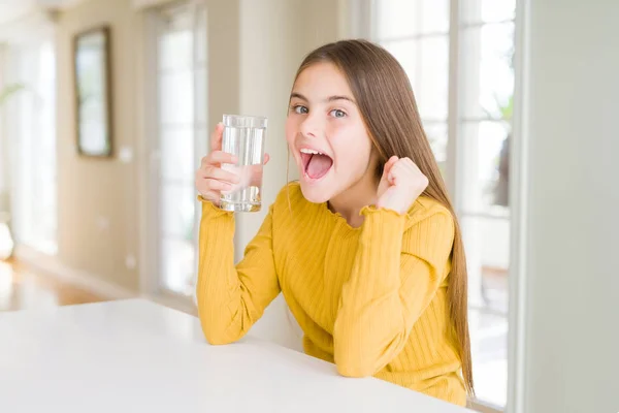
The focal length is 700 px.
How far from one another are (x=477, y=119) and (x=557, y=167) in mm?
553

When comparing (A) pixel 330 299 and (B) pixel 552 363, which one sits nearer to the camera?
(A) pixel 330 299

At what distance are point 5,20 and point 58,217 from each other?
7.99ft

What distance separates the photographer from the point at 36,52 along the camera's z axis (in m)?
7.36

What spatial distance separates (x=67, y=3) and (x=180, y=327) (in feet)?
18.8

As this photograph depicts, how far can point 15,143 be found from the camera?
795 centimetres

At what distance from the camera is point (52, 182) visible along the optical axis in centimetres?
719

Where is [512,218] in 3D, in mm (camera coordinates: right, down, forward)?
(743, 43, 2574)

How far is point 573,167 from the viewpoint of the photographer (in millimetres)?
2369

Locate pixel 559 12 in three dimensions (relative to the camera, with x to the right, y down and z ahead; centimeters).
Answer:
(85, -66, 239)

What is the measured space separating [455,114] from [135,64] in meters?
3.09

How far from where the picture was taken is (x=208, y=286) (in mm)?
1325

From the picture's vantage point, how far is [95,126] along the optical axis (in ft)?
19.5

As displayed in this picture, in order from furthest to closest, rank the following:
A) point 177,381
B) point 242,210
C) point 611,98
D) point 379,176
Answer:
point 611,98
point 379,176
point 242,210
point 177,381

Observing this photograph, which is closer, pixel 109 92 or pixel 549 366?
pixel 549 366

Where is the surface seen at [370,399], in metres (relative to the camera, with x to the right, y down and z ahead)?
(0.08, 0.25, 0.90)

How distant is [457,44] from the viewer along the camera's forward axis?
293 cm

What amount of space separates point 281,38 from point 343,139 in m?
2.67

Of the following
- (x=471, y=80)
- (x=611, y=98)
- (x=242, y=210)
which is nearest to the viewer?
(x=242, y=210)

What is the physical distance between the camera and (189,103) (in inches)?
193

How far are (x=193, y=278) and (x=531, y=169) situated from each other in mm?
2957

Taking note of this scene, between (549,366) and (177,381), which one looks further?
(549,366)

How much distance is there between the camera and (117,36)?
5.54 metres
